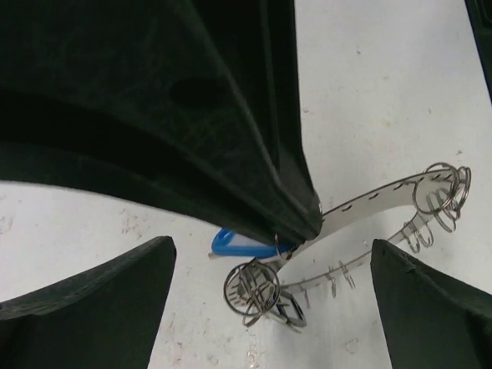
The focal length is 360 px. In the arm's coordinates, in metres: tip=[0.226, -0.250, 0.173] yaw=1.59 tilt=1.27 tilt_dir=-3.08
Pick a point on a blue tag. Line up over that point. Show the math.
Blue tag: pixel (230, 244)
Going straight down, the gripper lands at: (271, 245)
Gap right in the image ≈ -0.017 m
Gap up in the image ≈ 0.001 m
Image right, in the arm's axes = (cos(yaw), sin(yaw)) = (cos(1.59), sin(1.59)) = (-0.019, 1.000)
Image up, in the arm's axes = (-sin(yaw), cos(yaw)) = (-1.000, -0.019)
Move = gap right × image right + gap up × image up = -0.017 × (-0.019, 1.000) + 0.001 × (-1.000, -0.019) = (-0.001, -0.017) m
Goal = tip + move = (0.226, -0.250) + (-0.001, -0.017) = (0.225, -0.267) m
Distance to move = √((-0.001)² + (-0.017)²) = 0.017 m
Lined up to begin with (within 0.02 m)? 0.017 < 0.02, so yes
